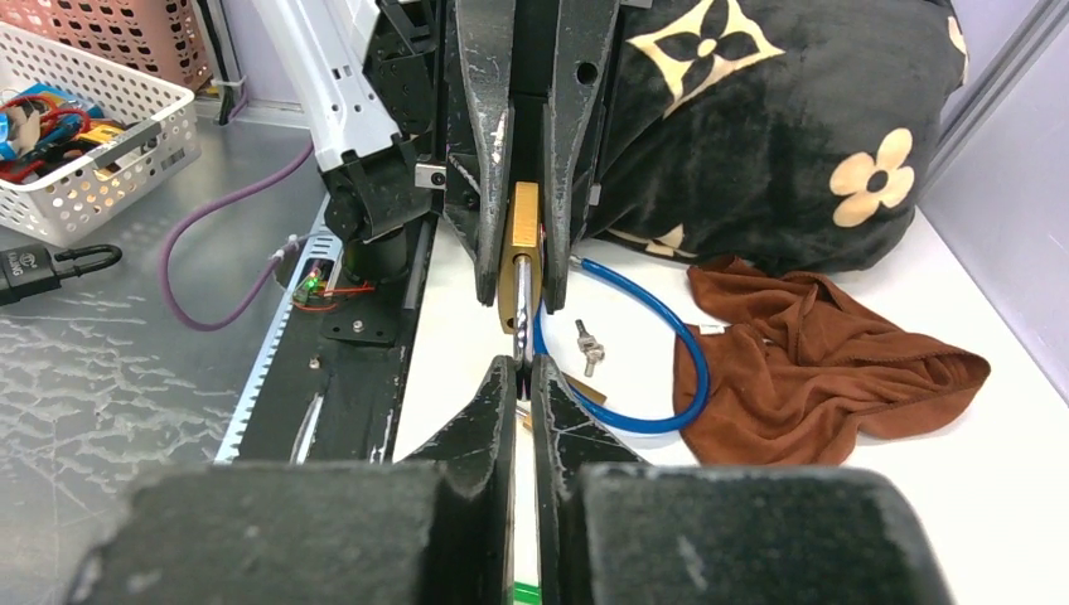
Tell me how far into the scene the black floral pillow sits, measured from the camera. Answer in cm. 55.1
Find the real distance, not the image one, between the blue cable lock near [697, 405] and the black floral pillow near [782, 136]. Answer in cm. 28.7
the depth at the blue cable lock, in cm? 49.7
